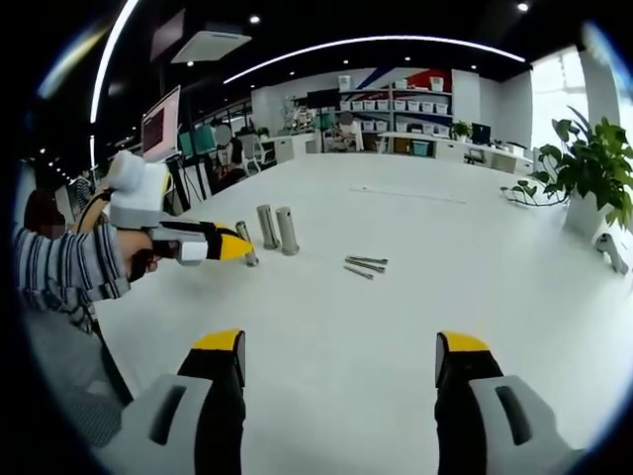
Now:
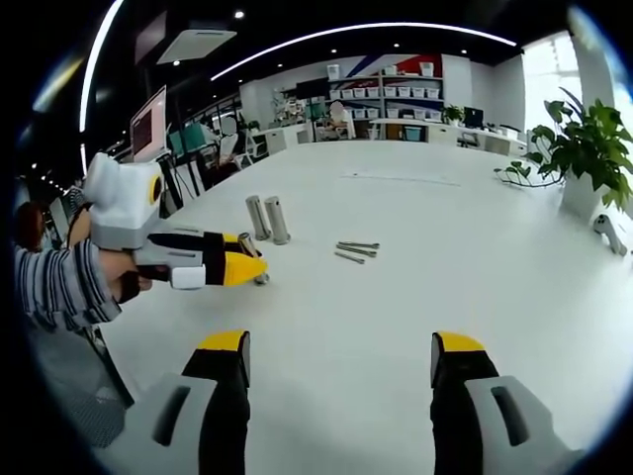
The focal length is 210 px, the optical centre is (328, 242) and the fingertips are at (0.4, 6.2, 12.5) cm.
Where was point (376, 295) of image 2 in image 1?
[383, 310]
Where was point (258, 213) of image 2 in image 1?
[268, 222]
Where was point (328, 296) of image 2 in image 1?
[336, 309]
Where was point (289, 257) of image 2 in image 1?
[297, 268]
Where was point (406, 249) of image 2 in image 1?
[414, 266]
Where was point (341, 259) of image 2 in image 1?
[349, 273]
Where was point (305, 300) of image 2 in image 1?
[311, 311]
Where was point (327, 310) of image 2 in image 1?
[334, 322]
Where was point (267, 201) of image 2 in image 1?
[278, 211]
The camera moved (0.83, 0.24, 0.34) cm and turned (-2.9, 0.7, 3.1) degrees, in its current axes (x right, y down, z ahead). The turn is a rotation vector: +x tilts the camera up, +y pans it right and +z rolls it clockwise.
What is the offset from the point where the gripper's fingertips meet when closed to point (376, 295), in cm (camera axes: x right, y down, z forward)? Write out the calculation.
In image 1: (383, 310)
Lens distortion: small
Without the rotation = (383, 310) rotated by (2.9, -0.7, -3.1) degrees = (383, 295)
Shift in x = 383 − 376 = 7 px, too small to triangulate
Depth ≈ 19.6 cm
Right of the camera ≈ 4.6 cm
Down from the camera ≈ 5.2 cm
Offset = (right, down, depth) − fingertips = (4.6, 5.2, 19.6) − (0.4, 6.2, 12.5) = (4.2, -1.0, 7.1) cm
Between the fingers? no
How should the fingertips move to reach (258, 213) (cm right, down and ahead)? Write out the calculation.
In image 1: (268, 222)
Lens distortion: small
Without the rotation = (268, 222) rotated by (2.9, -0.7, -3.1) degrees = (264, 215)
Shift in x = 264 − 258 = 6 px, too small to triangulate
Depth ≈ 28.4 cm
Right of the camera ≈ -9.9 cm
Down from the camera ≈ -4.1 cm
Offset = (right, down, depth) − fingertips = (-9.9, -4.1, 28.4) − (0.4, 6.2, 12.5) = (-10.3, -10.3, 15.9) cm
Between the fingers? no
